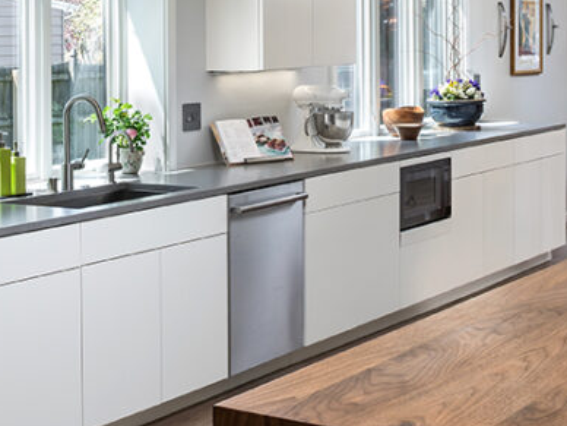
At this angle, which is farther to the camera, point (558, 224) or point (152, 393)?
point (558, 224)

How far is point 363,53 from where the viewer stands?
7244 mm

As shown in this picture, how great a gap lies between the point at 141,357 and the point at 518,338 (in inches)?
97.3

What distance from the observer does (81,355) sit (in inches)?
167

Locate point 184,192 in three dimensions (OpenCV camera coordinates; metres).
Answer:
(-0.38, -0.08, 4.72)

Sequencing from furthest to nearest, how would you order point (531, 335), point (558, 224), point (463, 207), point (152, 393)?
point (558, 224) > point (463, 207) > point (152, 393) > point (531, 335)

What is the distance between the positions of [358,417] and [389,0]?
19.4 feet

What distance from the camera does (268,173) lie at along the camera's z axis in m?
5.42

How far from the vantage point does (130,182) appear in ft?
16.8

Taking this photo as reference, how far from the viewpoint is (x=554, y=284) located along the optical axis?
2.77 meters

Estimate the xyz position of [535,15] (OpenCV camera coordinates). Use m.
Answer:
(1.85, -1.45, 8.99)

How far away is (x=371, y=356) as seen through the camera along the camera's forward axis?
7.03ft

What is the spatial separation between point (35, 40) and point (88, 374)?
1581 millimetres

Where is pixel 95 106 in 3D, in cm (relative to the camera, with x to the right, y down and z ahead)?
(-76, -43, 489)

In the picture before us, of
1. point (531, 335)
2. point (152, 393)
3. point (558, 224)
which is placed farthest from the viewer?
point (558, 224)

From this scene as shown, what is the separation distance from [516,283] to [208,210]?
85.8 inches

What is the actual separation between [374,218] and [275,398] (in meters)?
4.10

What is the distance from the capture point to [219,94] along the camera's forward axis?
231 inches

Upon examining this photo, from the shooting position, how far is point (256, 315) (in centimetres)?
514

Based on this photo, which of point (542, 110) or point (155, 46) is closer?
point (155, 46)

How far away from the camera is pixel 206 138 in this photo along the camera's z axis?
5777 millimetres

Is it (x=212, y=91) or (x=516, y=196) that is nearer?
(x=212, y=91)

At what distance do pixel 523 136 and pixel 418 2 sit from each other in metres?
1.09
